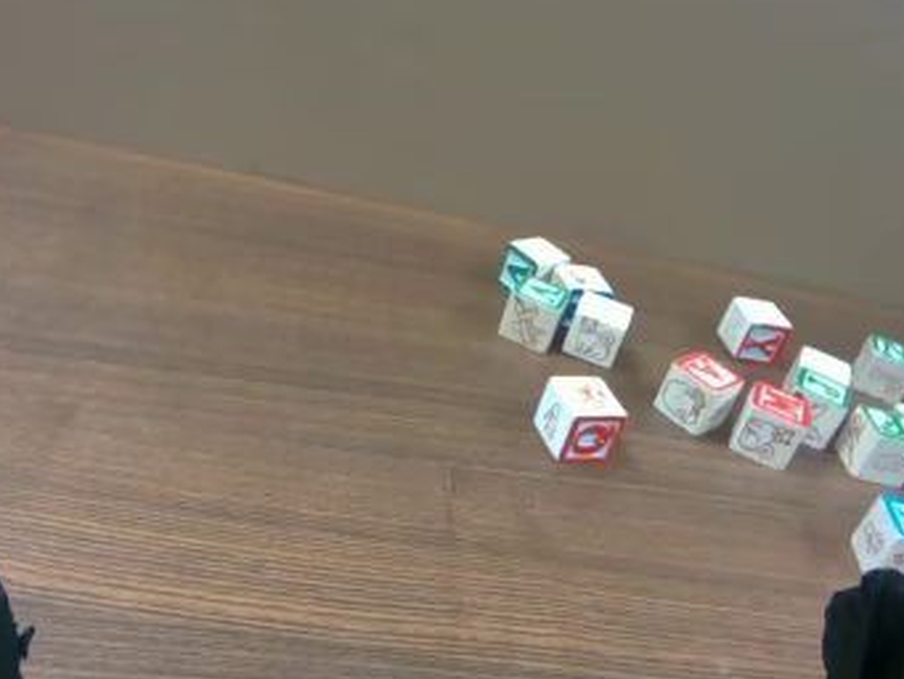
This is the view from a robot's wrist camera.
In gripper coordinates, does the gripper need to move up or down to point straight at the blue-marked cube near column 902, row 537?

down

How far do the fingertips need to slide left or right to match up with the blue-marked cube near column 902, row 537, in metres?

right: 0.21 metres

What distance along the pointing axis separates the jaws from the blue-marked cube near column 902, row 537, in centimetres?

about 23 centimetres

